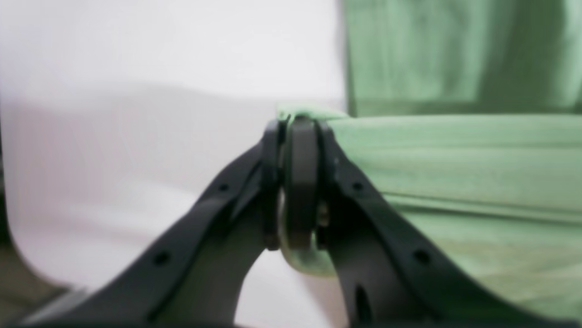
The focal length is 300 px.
The distance between the lens and the spot at (520, 89) is 137 millimetres.
Behind the spot at (298, 49), at a greater camera distance, sits the spot at (157, 201), by 46 millimetres.
Given the spot at (298, 305) and the spot at (77, 196), the farther one from the lens is the spot at (77, 196).
The z-distance from the camera to the spot at (237, 54) is 195 millimetres.
Relative to the camera, the spot at (526, 290) sits at a depth of 144 millimetres.
A straight line from the spot at (298, 305) to the spot at (77, 196) would be 200 millimetres long.
